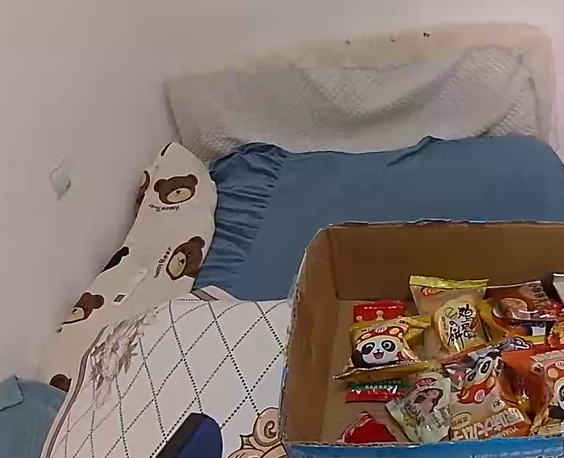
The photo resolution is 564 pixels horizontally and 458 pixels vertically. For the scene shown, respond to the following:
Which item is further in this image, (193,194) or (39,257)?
(193,194)

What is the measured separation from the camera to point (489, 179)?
125.3 cm

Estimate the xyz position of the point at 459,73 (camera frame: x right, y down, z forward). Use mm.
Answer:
(631, -615, 1413)

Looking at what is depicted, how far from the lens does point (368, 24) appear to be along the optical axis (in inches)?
58.05

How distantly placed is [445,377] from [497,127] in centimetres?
144.9

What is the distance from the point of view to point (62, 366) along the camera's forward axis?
0.97 metres

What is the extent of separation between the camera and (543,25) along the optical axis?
50.20 inches

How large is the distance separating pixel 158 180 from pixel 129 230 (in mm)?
209

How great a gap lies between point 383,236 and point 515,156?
1191 millimetres

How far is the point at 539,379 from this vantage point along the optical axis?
0.890 ft

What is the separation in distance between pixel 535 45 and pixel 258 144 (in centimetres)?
119.4

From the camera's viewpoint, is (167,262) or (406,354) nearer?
(406,354)

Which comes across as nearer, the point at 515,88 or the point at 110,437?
the point at 110,437

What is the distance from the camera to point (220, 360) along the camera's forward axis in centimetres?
46.6

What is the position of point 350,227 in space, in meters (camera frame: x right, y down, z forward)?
(0.071, -0.001, 0.433)

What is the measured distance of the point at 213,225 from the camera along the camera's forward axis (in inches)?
57.44

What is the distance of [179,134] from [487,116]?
52.24 inches

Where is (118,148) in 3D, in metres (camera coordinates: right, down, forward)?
(-0.636, -0.317, 1.500)

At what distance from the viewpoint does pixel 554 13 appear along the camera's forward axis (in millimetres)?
1229

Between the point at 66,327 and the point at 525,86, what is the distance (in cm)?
177.3

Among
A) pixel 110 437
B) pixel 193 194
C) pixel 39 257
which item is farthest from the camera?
pixel 193 194

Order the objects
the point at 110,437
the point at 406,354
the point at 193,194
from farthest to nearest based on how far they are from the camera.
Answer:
the point at 193,194
the point at 110,437
the point at 406,354

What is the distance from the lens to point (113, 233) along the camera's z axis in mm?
1432
